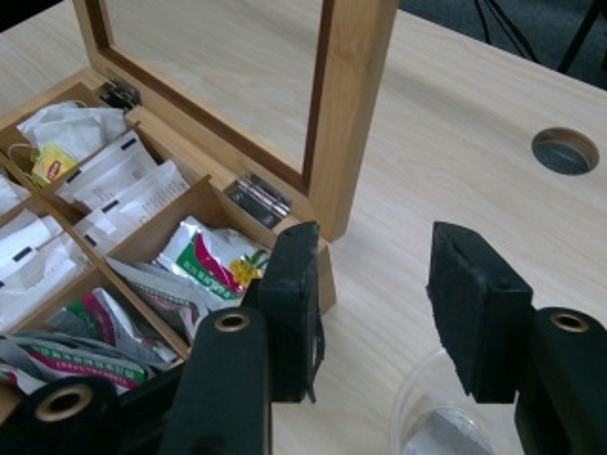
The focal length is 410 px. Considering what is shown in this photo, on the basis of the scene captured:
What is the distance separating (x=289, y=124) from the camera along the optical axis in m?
0.354

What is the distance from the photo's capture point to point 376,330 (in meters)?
0.251

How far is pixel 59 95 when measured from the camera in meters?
0.290

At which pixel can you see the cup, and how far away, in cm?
(431, 419), 14.7 cm

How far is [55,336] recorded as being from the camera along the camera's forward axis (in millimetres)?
191

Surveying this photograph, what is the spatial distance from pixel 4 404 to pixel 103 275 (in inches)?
2.58

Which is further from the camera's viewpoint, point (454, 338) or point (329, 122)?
point (329, 122)

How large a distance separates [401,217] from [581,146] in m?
0.160

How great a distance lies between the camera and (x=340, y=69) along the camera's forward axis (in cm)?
14.9

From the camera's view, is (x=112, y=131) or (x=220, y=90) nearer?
(x=112, y=131)

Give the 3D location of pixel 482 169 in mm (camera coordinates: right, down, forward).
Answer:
(138, -44, 305)

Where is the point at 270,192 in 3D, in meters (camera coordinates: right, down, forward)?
(-0.017, -0.019, 0.221)

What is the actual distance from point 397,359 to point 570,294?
4.63 inches

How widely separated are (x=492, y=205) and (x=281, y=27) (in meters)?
0.287

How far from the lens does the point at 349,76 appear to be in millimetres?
148

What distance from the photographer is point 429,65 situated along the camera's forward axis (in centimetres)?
37.5

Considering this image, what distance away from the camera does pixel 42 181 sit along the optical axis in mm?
276

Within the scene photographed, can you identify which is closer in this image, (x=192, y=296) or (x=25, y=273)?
(x=192, y=296)
